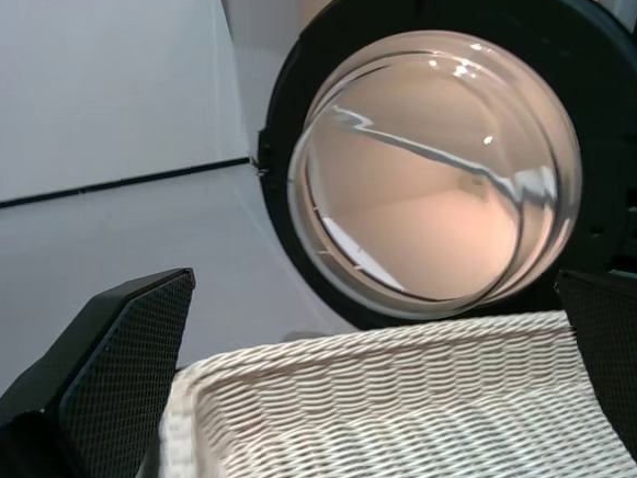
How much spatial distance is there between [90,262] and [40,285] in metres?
0.134

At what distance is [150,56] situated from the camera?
153.5 cm

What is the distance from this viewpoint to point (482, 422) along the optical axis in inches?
12.58

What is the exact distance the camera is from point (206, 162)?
1797 millimetres

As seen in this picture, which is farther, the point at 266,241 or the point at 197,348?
the point at 266,241

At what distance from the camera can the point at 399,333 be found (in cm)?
31.8

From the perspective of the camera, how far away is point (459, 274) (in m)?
0.421

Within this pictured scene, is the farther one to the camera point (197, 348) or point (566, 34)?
point (197, 348)

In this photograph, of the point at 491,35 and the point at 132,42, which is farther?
the point at 132,42

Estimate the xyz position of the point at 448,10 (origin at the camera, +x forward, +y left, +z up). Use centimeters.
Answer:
(36.1, -11.1, 19.4)

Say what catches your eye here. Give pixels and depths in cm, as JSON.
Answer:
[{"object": "washing machine", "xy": [441, 161], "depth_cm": 38.9}]

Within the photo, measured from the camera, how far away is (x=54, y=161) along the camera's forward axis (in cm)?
160.8

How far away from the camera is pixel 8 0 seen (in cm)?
133.1

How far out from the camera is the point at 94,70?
150.3 cm

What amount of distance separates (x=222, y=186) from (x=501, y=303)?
136.6 centimetres

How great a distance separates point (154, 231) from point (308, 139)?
42.03 inches

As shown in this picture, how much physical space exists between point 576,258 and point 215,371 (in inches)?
13.44

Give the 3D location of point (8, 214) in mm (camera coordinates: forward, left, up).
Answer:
(1532, 1099, 87)
